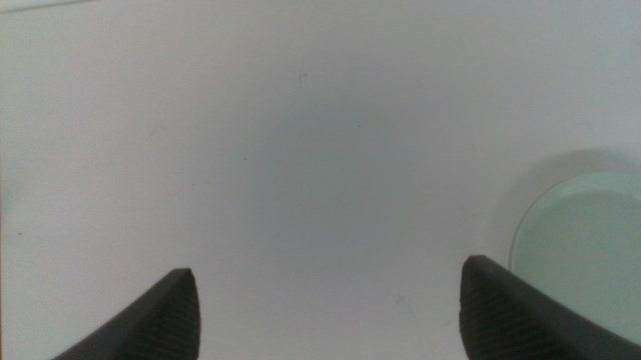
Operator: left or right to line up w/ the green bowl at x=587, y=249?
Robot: right
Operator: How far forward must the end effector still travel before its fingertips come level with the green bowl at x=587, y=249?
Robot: 241 mm
